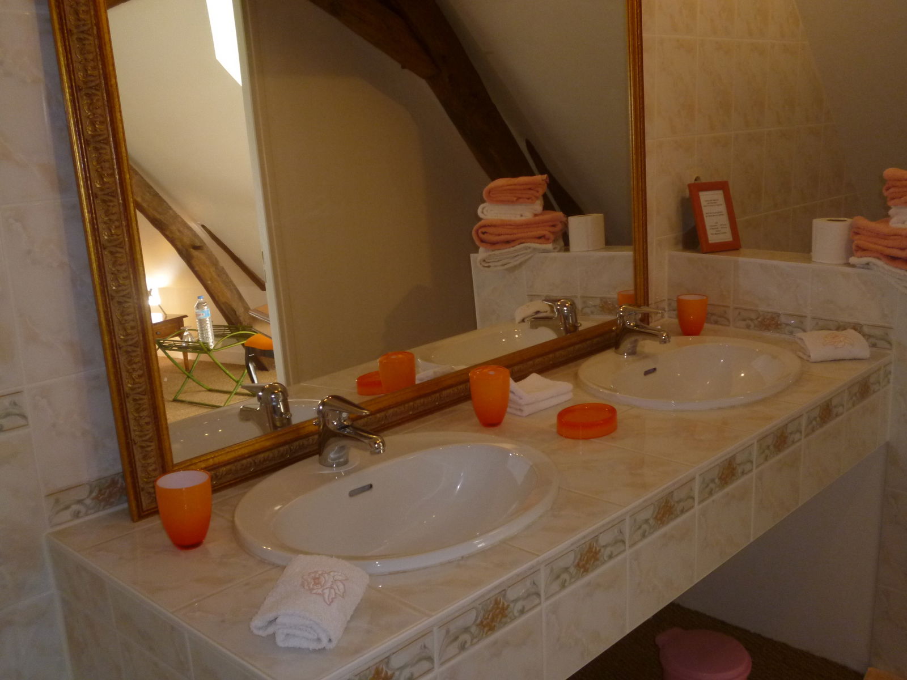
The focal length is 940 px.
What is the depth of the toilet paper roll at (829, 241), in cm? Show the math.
Opposite edges: (832, 217), (832, 264)
Physical size ≈ 11.4 cm
Size in pixels = 264 - 217 = 47 px
Depth = focal length · physical size / size in pixels = 940 · 11.4 / 47 = 228.0 cm
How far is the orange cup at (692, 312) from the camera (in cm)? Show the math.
Opposite edges: (692, 294), (692, 336)
Physical size ≈ 10.6 cm
Size in pixels = 336 - 294 = 42 px
Depth = focal length · physical size / size in pixels = 940 · 10.6 / 42 = 237.2 cm
